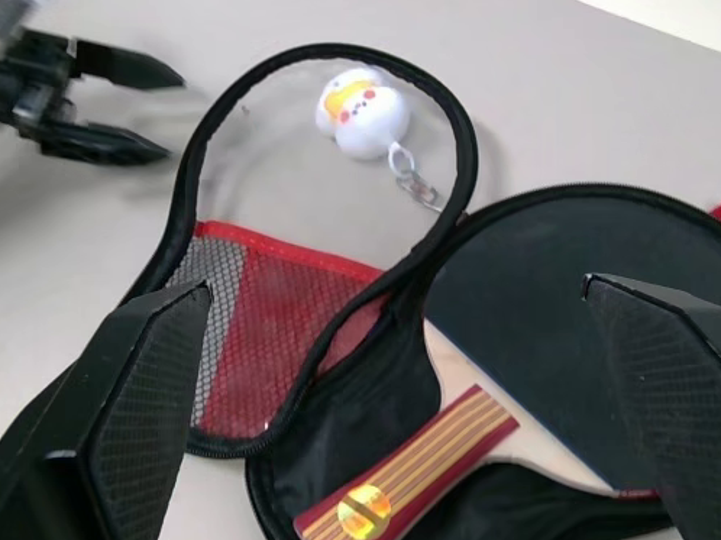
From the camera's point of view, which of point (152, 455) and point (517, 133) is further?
point (517, 133)

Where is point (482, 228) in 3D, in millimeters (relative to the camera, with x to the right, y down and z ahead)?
(68, -23, 320)

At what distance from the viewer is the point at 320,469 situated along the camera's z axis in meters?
0.248

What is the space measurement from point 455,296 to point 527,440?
3.04 inches

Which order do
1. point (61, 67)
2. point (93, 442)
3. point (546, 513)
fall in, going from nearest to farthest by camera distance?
point (93, 442), point (546, 513), point (61, 67)

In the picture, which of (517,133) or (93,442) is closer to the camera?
(93,442)

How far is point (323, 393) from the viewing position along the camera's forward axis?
0.264m

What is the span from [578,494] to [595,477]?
0.44 inches

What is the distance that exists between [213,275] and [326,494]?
12.8 cm

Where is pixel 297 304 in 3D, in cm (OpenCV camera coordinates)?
(-3.2, 1.8, 29.0)

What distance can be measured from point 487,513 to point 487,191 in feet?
0.599

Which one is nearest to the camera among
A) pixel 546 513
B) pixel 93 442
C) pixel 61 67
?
pixel 93 442

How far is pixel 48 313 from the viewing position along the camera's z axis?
1.045 ft

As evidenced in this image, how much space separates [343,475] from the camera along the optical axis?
248 millimetres

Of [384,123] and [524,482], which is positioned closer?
[524,482]

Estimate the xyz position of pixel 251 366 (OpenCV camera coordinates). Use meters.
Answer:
(-0.053, 0.047, 0.275)

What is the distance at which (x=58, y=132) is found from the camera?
0.343 m

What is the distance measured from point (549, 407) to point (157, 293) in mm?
218

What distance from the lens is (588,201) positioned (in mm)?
327

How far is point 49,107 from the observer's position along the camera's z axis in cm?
33.4

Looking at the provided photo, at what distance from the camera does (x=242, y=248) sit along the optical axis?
12.23 inches

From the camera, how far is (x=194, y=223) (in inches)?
12.89

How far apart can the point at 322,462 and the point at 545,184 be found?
0.210 m
